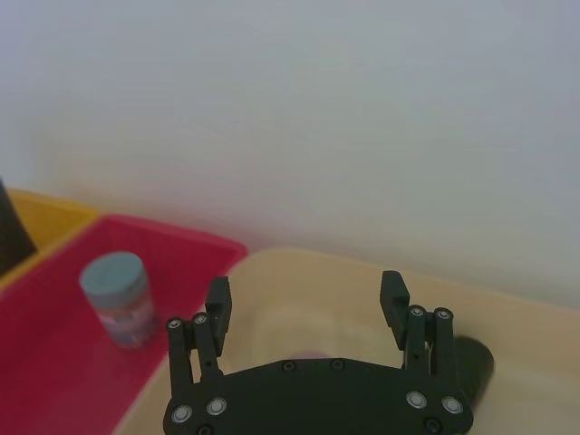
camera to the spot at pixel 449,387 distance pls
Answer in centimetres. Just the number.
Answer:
11.1
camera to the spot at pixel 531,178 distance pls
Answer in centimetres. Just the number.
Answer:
25.1
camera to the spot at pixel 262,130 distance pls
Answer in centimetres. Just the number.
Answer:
32.0
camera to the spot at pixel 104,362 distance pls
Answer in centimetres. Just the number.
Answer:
31.3
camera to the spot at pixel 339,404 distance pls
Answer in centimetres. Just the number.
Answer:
10.1
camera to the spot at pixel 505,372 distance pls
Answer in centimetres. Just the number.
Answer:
30.4
